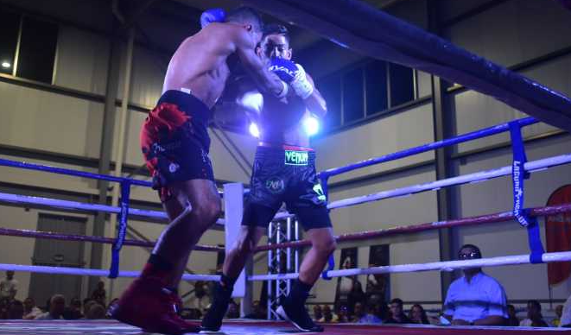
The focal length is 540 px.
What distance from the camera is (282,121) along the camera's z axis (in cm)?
237

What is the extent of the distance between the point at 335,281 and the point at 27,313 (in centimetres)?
517

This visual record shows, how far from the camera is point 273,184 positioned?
2.28 m

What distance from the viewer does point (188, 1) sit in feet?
34.2

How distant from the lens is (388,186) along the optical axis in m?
9.59

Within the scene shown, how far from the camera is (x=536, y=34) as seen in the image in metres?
7.81

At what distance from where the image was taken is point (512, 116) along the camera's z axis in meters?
7.78

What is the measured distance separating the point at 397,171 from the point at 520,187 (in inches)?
281

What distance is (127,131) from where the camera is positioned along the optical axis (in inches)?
395

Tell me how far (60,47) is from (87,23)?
735 mm

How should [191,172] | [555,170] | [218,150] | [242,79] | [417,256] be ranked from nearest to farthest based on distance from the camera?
1. [191,172]
2. [242,79]
3. [555,170]
4. [417,256]
5. [218,150]

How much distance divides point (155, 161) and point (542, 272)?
689 cm

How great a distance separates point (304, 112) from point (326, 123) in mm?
8680

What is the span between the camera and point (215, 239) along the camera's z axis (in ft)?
35.3

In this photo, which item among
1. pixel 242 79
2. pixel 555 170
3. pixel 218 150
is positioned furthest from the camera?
pixel 218 150

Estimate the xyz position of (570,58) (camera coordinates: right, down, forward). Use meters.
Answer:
(3.91, -1.50, 7.40)

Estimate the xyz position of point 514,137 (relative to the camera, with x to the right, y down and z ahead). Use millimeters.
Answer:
(1030, -134, 2425)

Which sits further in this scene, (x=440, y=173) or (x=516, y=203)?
(x=440, y=173)

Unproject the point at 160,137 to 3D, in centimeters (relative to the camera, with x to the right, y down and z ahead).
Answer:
(-40, -10, 171)

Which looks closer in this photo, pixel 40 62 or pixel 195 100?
pixel 195 100

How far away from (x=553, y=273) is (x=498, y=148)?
1942 millimetres

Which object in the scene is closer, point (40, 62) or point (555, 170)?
point (555, 170)

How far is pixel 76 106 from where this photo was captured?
9560 mm
